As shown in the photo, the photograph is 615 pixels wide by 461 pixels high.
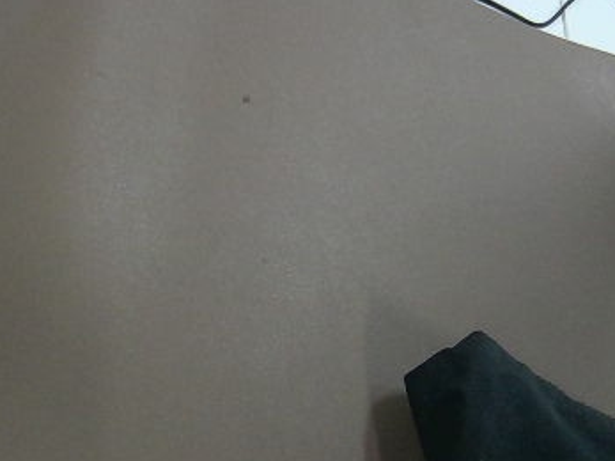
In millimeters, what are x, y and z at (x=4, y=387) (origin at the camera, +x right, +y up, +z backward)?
(-88, -46, -236)

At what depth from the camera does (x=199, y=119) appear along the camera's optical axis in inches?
12.34

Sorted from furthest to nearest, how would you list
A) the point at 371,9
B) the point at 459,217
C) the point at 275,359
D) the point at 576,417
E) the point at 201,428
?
the point at 371,9, the point at 459,217, the point at 576,417, the point at 275,359, the point at 201,428

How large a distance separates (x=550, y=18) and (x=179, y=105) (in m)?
0.436

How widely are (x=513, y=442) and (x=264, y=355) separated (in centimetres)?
9.6

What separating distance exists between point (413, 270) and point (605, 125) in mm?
165

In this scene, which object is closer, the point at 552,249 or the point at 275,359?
the point at 275,359

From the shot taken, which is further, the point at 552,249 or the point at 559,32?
the point at 559,32

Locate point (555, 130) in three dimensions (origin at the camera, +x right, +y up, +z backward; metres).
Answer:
(0.121, 0.049, -0.413)

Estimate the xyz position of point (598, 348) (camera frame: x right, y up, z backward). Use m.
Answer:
(0.121, -0.049, -0.359)

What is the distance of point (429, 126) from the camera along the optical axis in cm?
37.3

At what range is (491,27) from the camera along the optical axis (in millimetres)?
428

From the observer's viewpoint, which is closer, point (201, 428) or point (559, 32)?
point (201, 428)

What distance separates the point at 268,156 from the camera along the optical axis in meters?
0.321

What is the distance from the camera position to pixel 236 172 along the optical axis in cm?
31.1

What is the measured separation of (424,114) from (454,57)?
0.153ft

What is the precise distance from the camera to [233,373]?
0.273 metres

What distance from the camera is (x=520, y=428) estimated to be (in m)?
0.308

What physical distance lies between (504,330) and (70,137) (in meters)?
0.185

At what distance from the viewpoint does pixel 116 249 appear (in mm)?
273

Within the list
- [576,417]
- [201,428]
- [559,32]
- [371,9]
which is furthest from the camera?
[559,32]

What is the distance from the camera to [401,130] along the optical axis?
36.3 centimetres

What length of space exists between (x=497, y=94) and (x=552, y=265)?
0.090 meters
